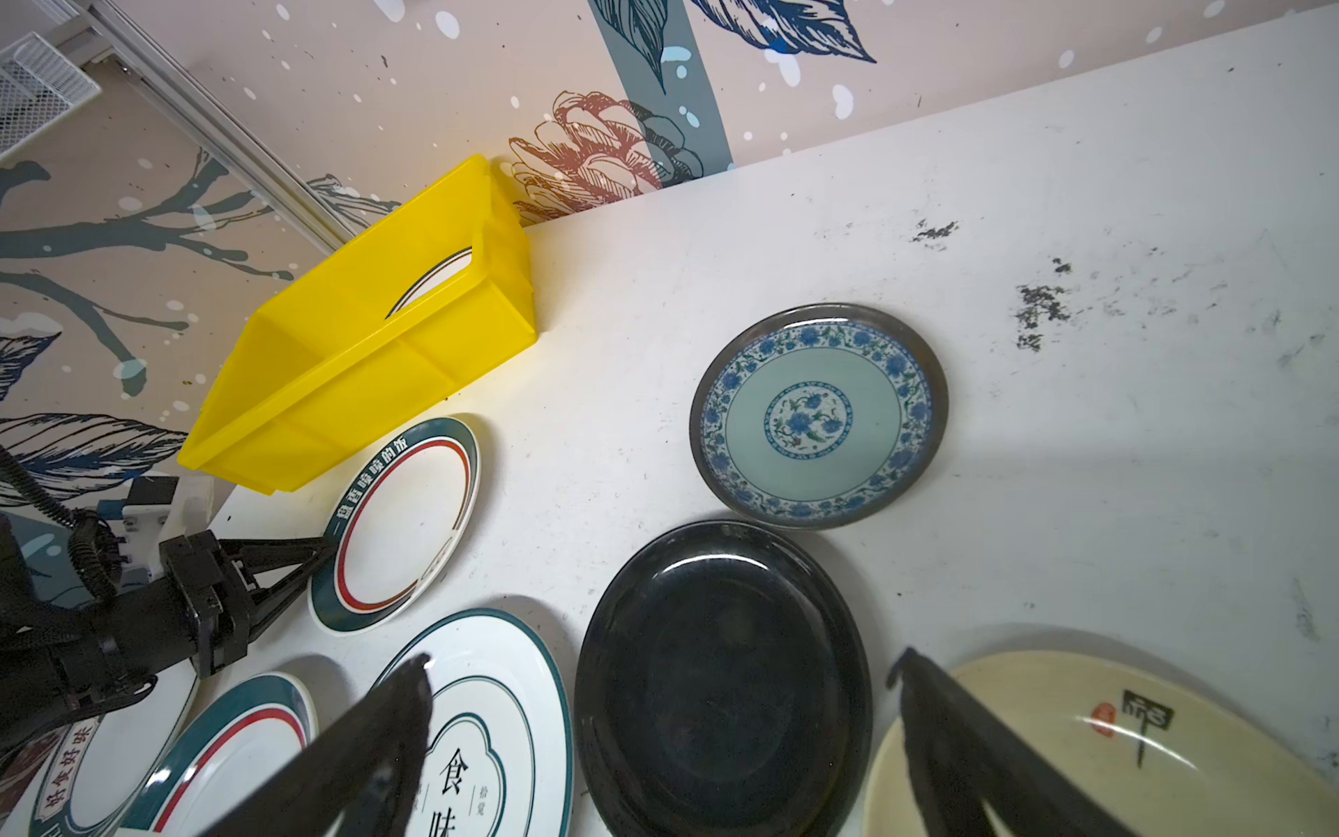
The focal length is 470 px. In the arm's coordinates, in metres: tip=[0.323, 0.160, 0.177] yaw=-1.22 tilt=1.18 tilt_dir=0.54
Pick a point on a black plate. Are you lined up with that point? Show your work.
Black plate: at (723, 674)
Going straight down, the gripper lands at: (815, 752)
Offset right in the image ≈ -0.041 m
Offset up in the image ≈ 0.033 m
Image right, in the arm's axes = (cos(yaw), sin(yaw)) = (cos(-1.22), sin(-1.22)) = (0.344, -0.939)
Image up, in the arm's axes = (-sin(yaw), cos(yaw)) = (0.939, 0.344)
Move = offset right × image right + offset up × image up = -0.041 × (0.344, -0.939) + 0.033 × (0.939, 0.344) = (0.017, 0.050) m
Target = tip + move = (0.323, 0.160) + (0.017, 0.050) = (0.340, 0.210) m
Length of the move = √(0.017² + 0.050²) = 0.053 m
Lined up (within 0.02 m)? 0.053 ≥ 0.02, so no
